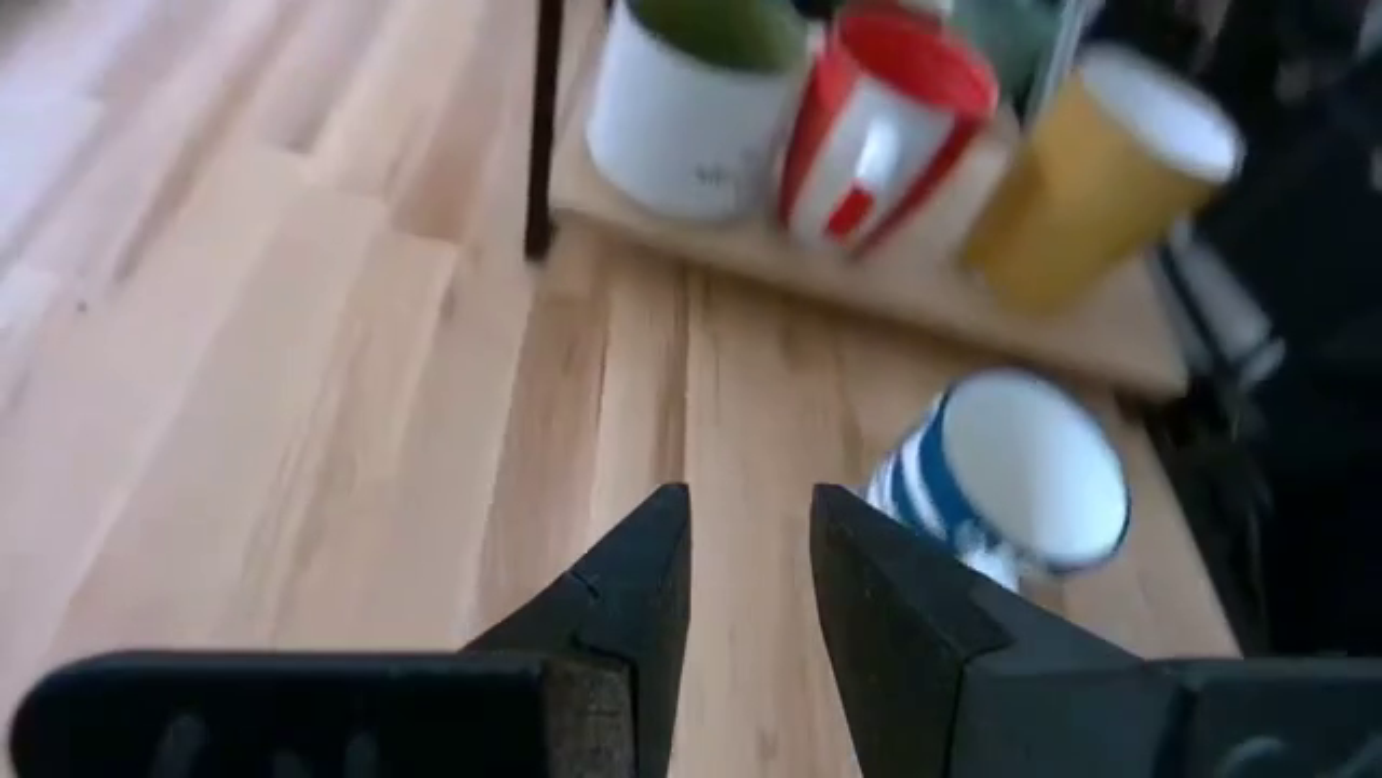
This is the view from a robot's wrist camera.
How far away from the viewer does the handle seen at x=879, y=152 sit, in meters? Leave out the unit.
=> 0.309
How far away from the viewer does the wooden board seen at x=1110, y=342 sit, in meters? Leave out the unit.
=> 0.431
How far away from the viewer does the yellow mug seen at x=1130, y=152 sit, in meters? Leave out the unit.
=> 0.321
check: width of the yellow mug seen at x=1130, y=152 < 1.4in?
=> No.
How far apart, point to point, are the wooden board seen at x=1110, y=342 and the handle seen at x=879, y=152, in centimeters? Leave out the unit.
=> 22.7
